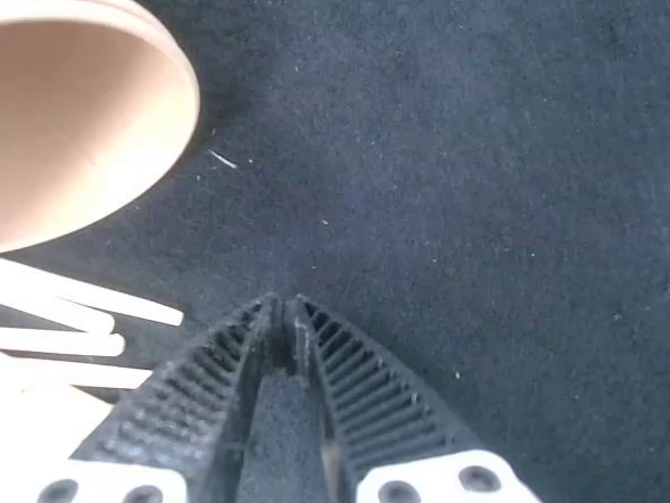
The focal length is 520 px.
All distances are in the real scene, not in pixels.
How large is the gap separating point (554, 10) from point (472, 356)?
3.95 inches

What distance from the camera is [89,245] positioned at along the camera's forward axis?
142 mm

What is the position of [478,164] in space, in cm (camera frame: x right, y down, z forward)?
(4.0, -2.4, 14.5)

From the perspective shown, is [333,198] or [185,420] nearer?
[185,420]

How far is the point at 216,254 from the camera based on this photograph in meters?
0.143

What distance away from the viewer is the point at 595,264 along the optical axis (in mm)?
144

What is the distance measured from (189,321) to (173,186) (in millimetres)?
38

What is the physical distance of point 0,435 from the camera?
5.44 inches

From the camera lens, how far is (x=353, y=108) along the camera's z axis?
0.479 feet

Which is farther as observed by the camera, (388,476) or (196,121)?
(196,121)

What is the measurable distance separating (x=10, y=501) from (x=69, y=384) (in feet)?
0.246

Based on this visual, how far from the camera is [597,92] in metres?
0.147

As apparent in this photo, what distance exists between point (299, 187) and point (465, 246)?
0.049 meters

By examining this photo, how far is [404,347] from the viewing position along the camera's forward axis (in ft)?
0.449

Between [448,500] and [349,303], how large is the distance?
72 millimetres

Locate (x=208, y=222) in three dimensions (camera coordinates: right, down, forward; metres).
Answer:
(-0.035, -0.008, 0.144)

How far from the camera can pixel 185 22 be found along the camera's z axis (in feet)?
0.482

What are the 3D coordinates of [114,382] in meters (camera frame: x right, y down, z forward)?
(-0.060, 0.036, 0.140)

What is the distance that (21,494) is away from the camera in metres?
0.071

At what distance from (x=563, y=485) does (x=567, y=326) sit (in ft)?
0.140
